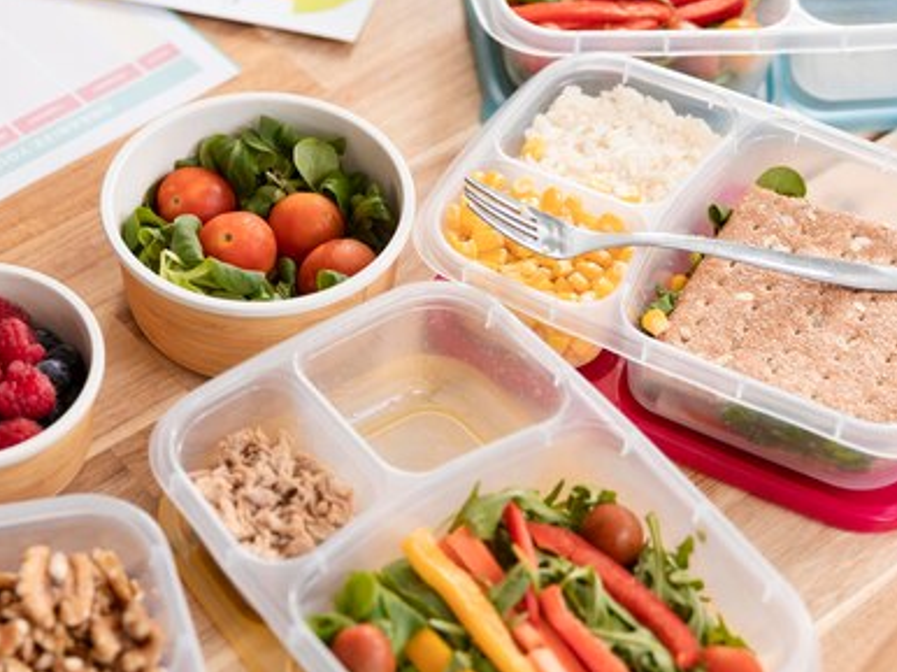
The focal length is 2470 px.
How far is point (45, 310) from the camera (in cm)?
98.9
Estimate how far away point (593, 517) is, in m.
0.937
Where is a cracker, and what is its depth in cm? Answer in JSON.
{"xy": [830, 317], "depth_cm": 99.9}
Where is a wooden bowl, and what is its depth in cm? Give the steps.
Position in the image: (242, 319)
Opposite edges: (131, 312), (379, 131)
Span in pixels = sqrt((379 - 131)^2 + (312 - 131)^2) = 307 px
Real span ≈ 12.5 cm
Distance = focal length * real span / span in pixels = 2470 * 12.5 / 307 = 100.6 cm
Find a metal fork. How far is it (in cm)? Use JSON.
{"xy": [737, 252], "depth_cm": 100.1}
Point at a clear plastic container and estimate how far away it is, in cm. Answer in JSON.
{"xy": [686, 212], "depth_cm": 103.7}
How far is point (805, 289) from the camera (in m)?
1.008
